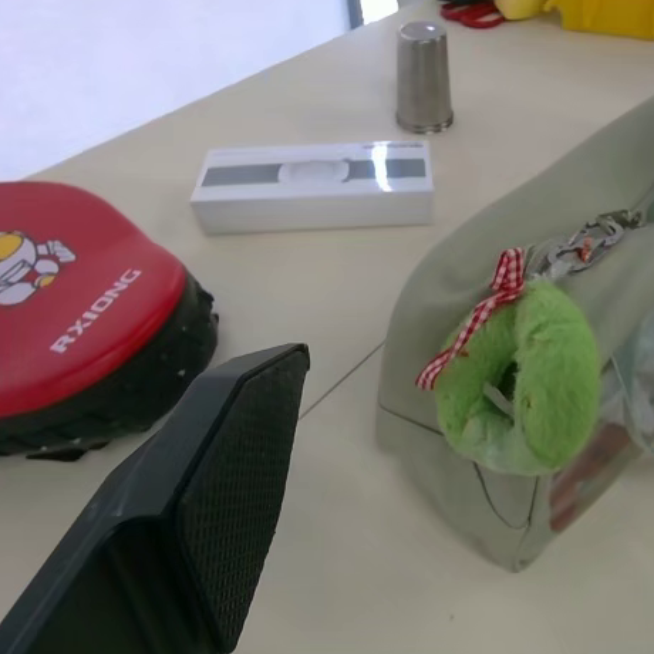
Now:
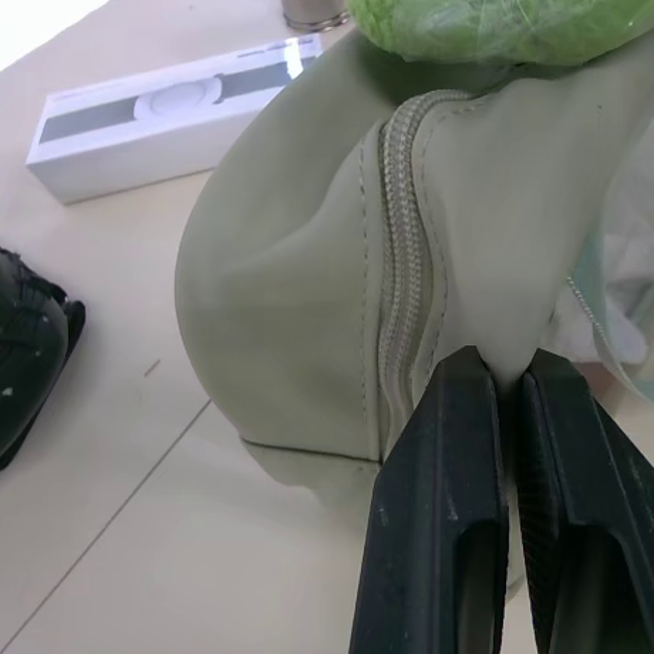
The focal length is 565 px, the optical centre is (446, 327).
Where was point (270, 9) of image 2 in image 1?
[382, 106]
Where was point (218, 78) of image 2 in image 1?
[346, 162]
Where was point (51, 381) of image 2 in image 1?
[204, 370]
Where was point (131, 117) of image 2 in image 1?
[276, 179]
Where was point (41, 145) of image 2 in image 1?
[203, 188]
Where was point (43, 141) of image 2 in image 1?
[204, 185]
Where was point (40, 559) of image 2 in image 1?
hidden
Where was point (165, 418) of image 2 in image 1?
hidden
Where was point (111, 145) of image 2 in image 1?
[259, 199]
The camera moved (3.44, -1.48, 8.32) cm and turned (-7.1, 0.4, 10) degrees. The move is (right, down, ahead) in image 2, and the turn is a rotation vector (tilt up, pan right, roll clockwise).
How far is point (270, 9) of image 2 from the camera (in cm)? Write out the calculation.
Same point in image 1: (382, 106)
Lens distortion: too large to triangulate
Estimated depth ≈ 47.1 cm
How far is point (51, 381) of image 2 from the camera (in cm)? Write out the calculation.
Same point in image 1: (204, 370)
Lens distortion: small
Without the rotation = (204, 370) rotated by (7.1, -0.4, -10) degrees = (206, 342)
Parallax in x = 206 - 51 = 155 px
Pixels from centre = 206 - 446 = -240 px
Depth = (focal length × move right - pixels from centre × move ahead) / parallax = (565 × 3.44 - (-240) × 8.32) / 155 = (1943.6 - (-1996.8)) / 155 = 3940.4 / 155 = 25.4 cm
